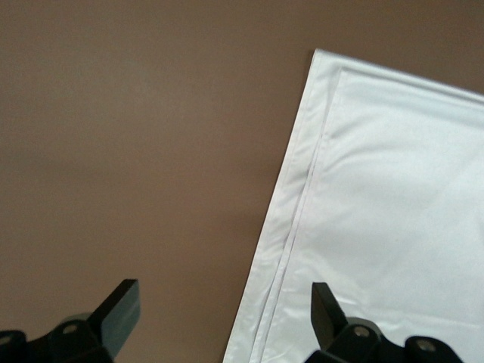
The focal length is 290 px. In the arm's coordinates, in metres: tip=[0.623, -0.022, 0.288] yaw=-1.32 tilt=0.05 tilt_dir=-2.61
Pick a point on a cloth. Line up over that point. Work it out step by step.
Cloth: at (375, 213)
Going straight down, the gripper lands at: (235, 200)
Gap right in the image ≈ 0.220 m
Gap up in the image ≈ -0.027 m
Image right, in the arm's axes = (cos(yaw), sin(yaw)) = (cos(-1.32), sin(-1.32)) = (0.248, -0.969)
Image up, in the arm's axes = (-sin(yaw), cos(yaw)) = (0.969, 0.248)
Move = gap right * image right + gap up * image up = 0.220 * (0.248, -0.969) + (-0.027) * (0.969, 0.248) = (0.028, -0.220) m
Goal = tip + move = (0.623, -0.022) + (0.028, -0.220) = (0.651, -0.242) m
Distance to move = sqrt(0.028^2 + (-0.220)^2) = 0.222 m
Lined up before moving (within 0.02 m)? 0.222 >= 0.02, so no
